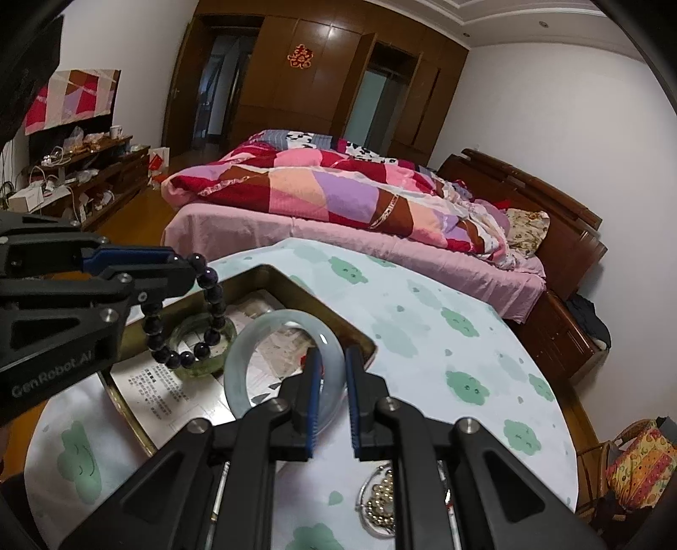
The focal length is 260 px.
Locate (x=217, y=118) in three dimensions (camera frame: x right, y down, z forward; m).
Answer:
(-2.047, -3.095, 3.651)

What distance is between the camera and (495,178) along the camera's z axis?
6.087 feet

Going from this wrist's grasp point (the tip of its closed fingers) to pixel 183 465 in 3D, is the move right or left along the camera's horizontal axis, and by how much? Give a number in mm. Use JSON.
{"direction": "left", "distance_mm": 40}

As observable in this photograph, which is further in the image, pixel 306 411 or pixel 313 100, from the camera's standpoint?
pixel 313 100

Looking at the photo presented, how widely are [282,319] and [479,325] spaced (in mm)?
349

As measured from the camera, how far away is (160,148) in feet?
6.877

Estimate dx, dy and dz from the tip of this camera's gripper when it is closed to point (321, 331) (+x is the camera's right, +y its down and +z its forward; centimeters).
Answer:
(-0.6, -1.5, 0.3)

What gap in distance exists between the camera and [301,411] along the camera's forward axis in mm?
76

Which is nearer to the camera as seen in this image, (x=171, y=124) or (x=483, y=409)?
(x=483, y=409)

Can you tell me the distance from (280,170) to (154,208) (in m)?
1.335

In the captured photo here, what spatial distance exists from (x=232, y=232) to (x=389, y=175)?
2.701 feet

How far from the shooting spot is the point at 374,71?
9.194ft

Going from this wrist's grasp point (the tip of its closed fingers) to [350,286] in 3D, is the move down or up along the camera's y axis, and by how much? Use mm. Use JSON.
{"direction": "up", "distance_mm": 40}

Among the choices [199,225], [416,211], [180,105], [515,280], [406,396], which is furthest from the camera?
[180,105]

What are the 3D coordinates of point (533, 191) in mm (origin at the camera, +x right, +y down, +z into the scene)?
(1586, -758, 1459)

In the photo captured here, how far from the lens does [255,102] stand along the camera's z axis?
239.7 centimetres

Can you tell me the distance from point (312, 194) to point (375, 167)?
19.42 inches

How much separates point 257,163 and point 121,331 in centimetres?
113.4

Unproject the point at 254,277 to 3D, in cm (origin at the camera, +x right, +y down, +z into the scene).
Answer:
(-8.2, -1.2, 27.0)

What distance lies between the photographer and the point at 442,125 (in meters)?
2.828

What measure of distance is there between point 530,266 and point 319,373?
1.696 metres

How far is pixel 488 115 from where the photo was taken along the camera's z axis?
200.4cm

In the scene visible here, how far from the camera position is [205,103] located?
10.131 ft

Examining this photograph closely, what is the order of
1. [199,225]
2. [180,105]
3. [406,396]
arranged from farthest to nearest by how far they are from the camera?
1. [180,105]
2. [199,225]
3. [406,396]

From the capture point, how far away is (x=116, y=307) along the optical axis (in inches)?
2.76

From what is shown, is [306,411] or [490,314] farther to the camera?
[490,314]

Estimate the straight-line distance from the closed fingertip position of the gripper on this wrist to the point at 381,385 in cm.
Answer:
4.2
